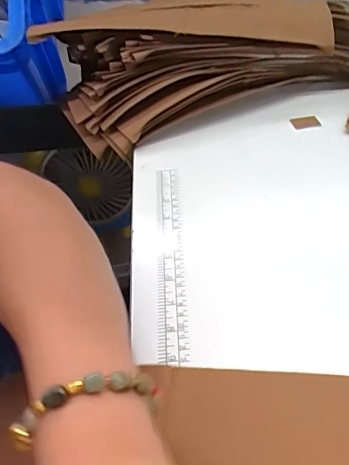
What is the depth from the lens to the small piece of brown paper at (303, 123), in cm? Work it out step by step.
Opposite edges: (291, 125), (319, 120)
Actual span across the line of sight ≈ 3.4 cm
Apparent span = √((319 − 291)² + (125 − 120)²) = 28 px
Focal length ≈ 420 px
Distance = focal length × actual span ÷ apparent span = 420 × 3.4 ÷ 28 = 51.0 cm
